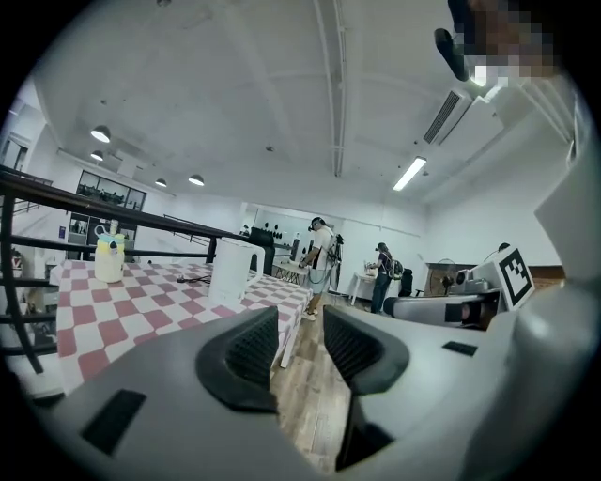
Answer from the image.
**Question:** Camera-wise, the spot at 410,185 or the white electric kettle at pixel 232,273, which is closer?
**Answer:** the white electric kettle at pixel 232,273

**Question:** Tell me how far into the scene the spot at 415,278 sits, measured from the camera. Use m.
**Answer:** 3.23 m

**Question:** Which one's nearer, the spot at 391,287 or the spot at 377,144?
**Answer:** the spot at 377,144

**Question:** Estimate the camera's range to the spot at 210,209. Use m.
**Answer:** 4.99 m

